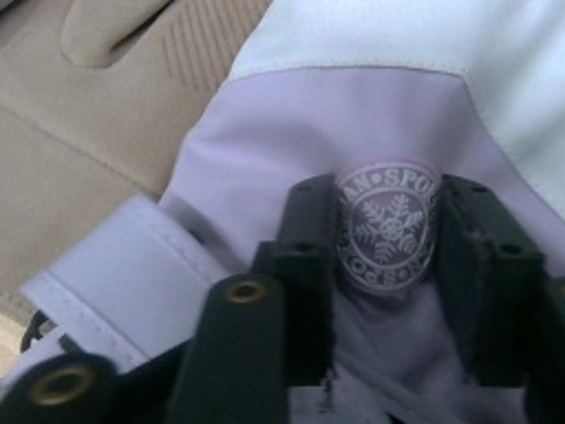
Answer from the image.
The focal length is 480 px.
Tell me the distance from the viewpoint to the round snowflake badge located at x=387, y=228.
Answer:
roughly 0.093 m
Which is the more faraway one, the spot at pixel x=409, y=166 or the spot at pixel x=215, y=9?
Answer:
the spot at pixel x=215, y=9
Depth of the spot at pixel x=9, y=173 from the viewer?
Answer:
roughly 0.151 m
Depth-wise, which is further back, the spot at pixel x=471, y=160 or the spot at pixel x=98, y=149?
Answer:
the spot at pixel x=98, y=149
